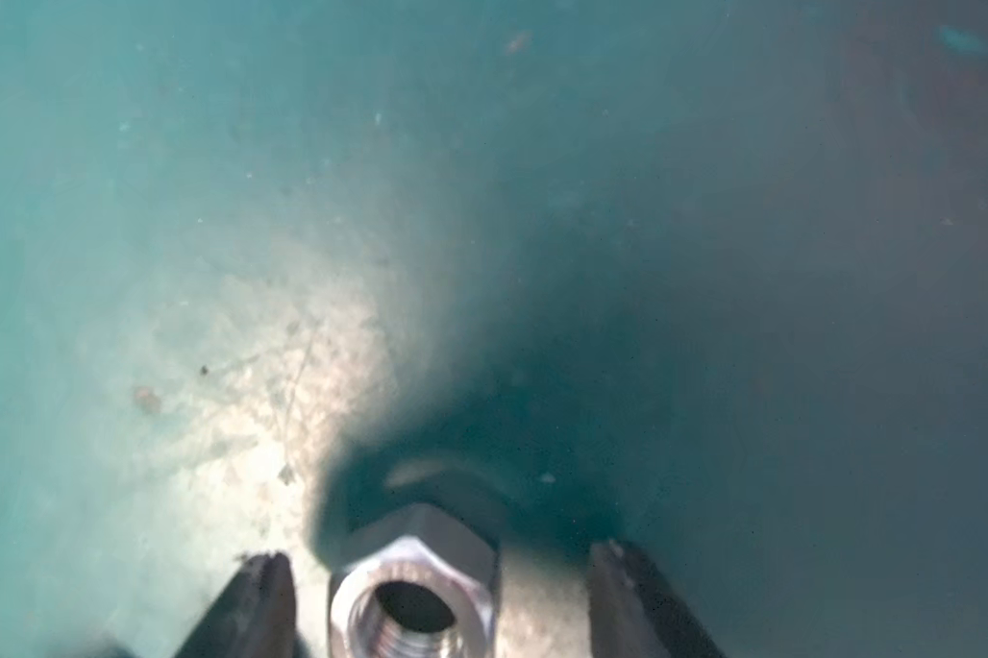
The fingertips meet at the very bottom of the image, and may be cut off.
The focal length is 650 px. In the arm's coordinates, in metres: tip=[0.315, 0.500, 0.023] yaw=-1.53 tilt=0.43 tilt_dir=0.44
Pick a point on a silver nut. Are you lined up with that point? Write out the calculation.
Silver nut: at (413, 629)
Going straight down, the gripper lands at: (454, 623)
Error right in the picture ≈ -0.006 m
Error up in the picture ≈ -0.004 m
Picture right, in the arm's axes = (cos(yaw), sin(yaw)) = (cos(-1.53), sin(-1.53)) = (0.041, -0.999)
Picture up, in the arm's axes = (-sin(yaw), cos(yaw)) = (0.999, 0.041)
Move = error right × picture right + error up × picture up = -0.006 × (0.041, -0.999) + (-0.004) × (0.999, 0.041) = (-0.004, 0.006) m
Goal = tip + move = (0.315, 0.500) + (-0.004, 0.006) = (0.311, 0.506) m
Distance to move = √((-0.004)² + 0.006²) = 0.007 m
Lined up (within 0.02 m)? 0.007 < 0.02, so yes
